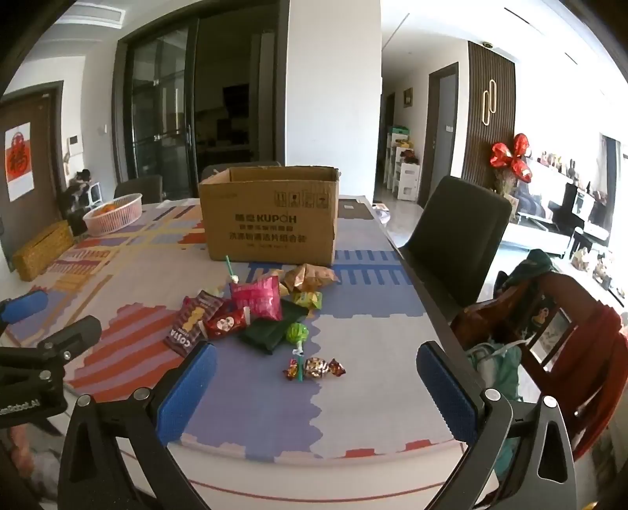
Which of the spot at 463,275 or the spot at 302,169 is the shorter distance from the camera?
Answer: spot at 302,169
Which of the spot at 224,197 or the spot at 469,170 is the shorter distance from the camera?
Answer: spot at 224,197
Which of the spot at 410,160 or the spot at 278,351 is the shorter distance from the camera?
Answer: spot at 278,351
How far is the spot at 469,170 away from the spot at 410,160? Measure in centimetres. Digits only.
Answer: 143.9
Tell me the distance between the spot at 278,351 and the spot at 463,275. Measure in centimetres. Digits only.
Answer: 63.8
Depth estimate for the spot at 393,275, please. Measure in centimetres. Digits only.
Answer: 40.2
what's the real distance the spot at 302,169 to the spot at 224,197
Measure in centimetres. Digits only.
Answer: 18.1
